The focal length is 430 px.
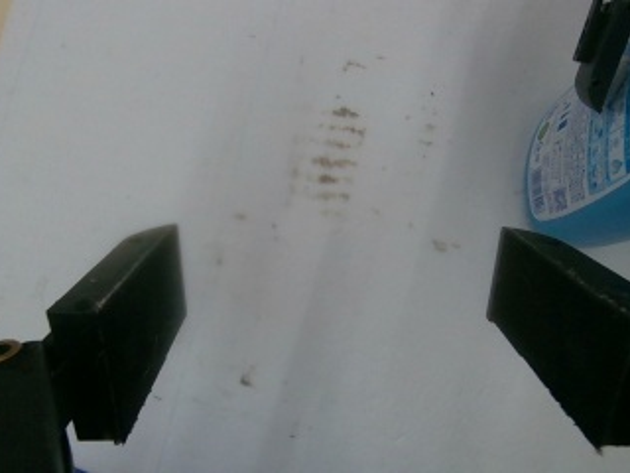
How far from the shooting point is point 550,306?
0.278 feet

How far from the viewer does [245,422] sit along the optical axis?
25.7cm

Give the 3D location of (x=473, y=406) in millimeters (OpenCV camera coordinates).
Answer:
(91, 98, 249)

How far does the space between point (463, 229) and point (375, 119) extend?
0.09m

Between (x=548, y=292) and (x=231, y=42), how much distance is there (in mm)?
273

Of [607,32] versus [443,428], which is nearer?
[607,32]

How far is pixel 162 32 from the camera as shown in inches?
11.73

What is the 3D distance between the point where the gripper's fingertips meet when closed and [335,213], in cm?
15.8

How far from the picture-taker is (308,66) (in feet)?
0.94

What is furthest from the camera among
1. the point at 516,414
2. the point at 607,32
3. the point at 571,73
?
the point at 571,73

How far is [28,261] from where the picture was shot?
0.28m

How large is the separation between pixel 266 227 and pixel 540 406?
19.0 centimetres

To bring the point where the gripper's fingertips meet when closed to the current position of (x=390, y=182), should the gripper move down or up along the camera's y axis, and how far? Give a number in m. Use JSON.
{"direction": "up", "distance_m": 0.041}

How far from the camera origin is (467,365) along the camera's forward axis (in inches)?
9.94

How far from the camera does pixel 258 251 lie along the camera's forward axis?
27.1 cm

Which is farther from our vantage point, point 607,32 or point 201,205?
point 201,205

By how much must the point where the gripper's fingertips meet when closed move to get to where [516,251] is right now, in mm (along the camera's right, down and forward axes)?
(40, -4, -19)

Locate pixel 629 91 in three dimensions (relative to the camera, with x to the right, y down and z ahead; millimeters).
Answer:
(122, -57, 172)

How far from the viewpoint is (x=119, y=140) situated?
28.9cm

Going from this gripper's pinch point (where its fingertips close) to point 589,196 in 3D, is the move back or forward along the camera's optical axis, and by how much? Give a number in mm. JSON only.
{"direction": "forward", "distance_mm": 81}

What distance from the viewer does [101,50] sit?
0.30m

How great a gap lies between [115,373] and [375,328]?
20.4cm

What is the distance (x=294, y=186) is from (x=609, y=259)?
0.19 metres

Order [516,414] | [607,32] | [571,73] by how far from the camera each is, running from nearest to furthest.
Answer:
[607,32]
[516,414]
[571,73]

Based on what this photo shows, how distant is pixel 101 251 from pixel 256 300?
4.40 inches

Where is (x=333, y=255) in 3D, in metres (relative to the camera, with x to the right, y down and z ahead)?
(0.011, 0.012, 0.267)
